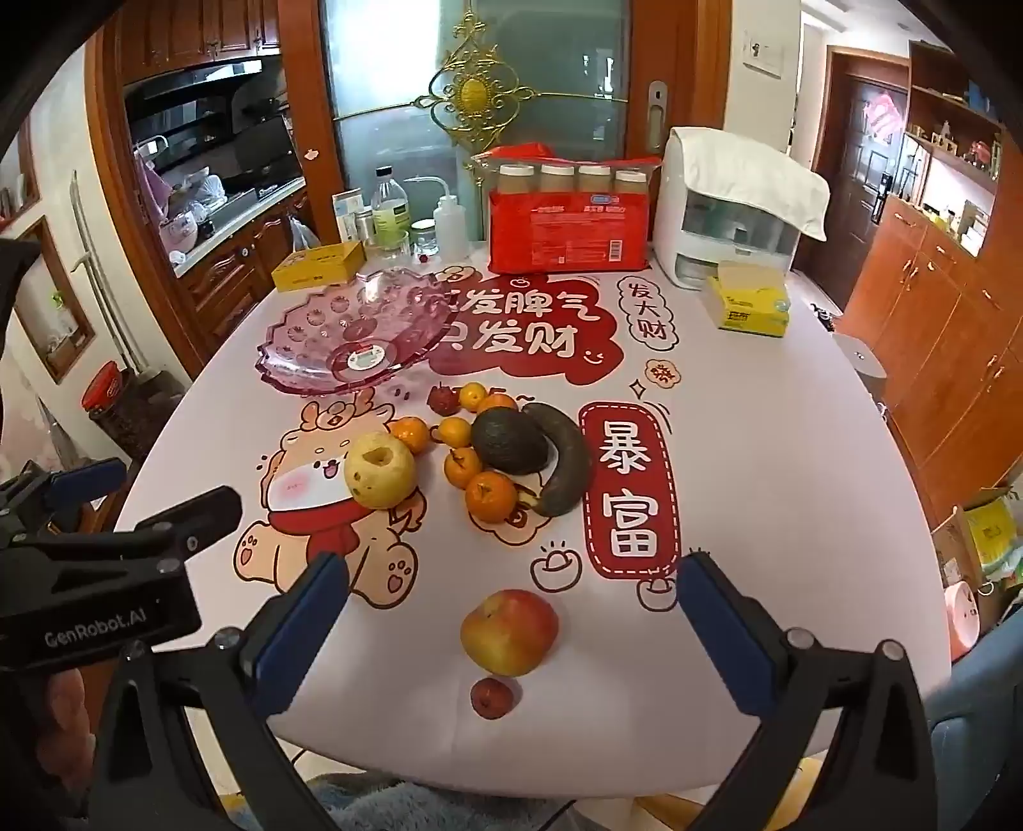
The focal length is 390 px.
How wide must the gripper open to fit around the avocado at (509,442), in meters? 0.055 m
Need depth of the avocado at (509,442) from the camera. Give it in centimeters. 34.5 cm
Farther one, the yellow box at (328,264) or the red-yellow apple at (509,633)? the yellow box
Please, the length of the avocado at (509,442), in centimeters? 7.7 cm
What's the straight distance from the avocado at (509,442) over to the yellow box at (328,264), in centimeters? 56.7 cm
